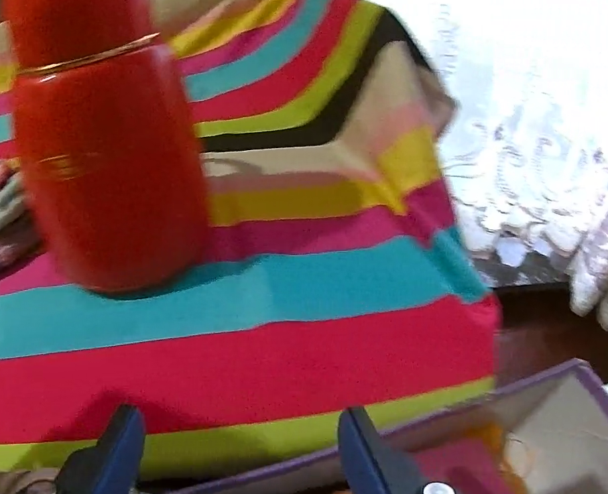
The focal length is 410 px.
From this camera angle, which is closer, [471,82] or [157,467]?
[157,467]

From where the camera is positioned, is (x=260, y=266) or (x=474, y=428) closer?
(x=474, y=428)

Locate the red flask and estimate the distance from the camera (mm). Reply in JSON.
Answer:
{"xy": [108, 153], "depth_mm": 213}

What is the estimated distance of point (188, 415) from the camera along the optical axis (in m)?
0.218

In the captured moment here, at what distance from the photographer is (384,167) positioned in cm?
36.5

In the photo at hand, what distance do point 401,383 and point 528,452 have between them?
0.181 metres

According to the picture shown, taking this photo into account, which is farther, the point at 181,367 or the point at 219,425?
the point at 181,367

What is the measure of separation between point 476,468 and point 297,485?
12.1cm

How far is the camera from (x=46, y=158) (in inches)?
8.06

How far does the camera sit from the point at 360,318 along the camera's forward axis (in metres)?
0.280

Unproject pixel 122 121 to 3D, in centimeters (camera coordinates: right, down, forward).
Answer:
(-9.8, -7.3, 20.8)

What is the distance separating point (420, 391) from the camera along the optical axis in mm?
242

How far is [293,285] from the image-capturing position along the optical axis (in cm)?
29.7

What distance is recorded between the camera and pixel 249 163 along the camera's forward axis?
421 mm

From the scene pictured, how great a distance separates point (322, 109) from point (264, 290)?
264 mm

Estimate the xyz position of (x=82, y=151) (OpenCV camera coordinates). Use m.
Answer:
(-0.122, -0.058, 0.206)

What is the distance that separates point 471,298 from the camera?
0.305m

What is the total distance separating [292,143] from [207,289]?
9.17 inches
